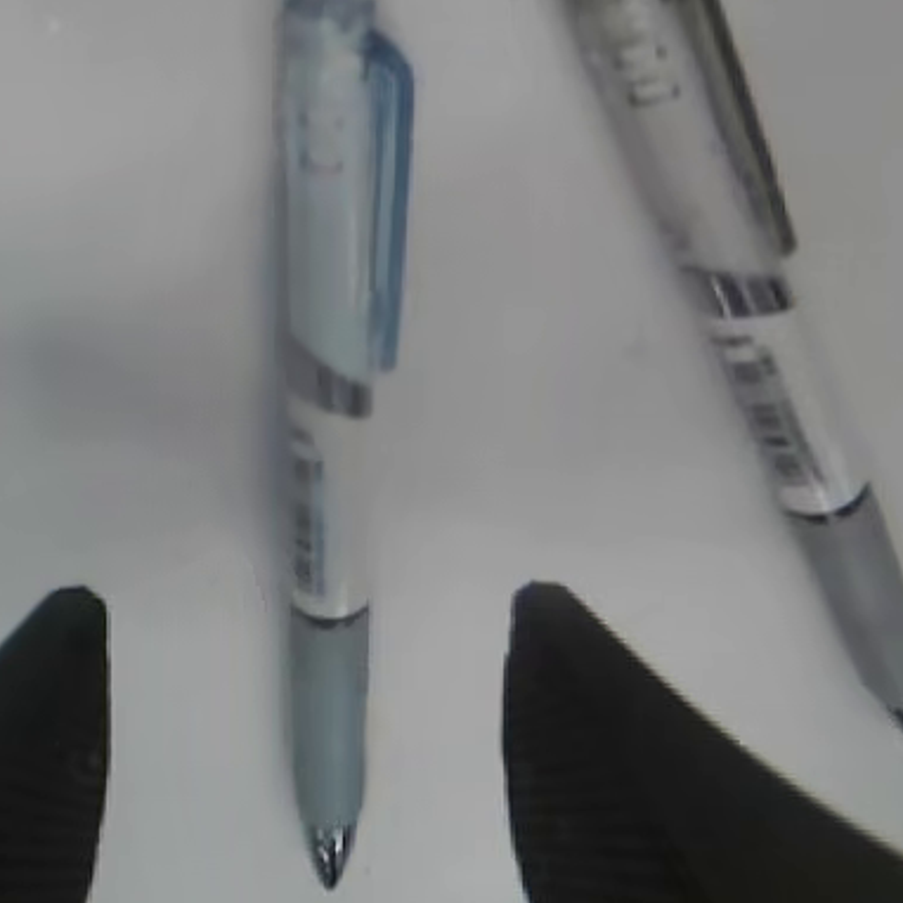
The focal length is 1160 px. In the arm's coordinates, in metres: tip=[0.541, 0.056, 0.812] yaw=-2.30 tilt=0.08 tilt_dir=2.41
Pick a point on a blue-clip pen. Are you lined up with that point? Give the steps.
Blue-clip pen: at (329, 369)
Going straight down, the gripper lands at: (305, 476)
Offset right in the image ~ 0.002 m
Offset up in the image ~ 0.015 m
Image right, in the arm's axes = (cos(yaw), sin(yaw)) = (cos(-2.30), sin(-2.30)) = (-0.666, -0.746)
Image up, in the arm's axes = (-sin(yaw), cos(yaw)) = (0.746, -0.666)
Move = offset right * image right + offset up * image up = 0.002 * (-0.666, -0.746) + 0.015 * (0.746, -0.666) = (0.010, -0.011) m
Target = tip + move = (0.541, 0.056) + (0.010, -0.011) = (0.551, 0.045) m
Distance to move = sqrt(0.010**2 + (-0.011)**2) = 0.015 m
Lined up (within 0.02 m)? 0.015 < 0.02, so yes
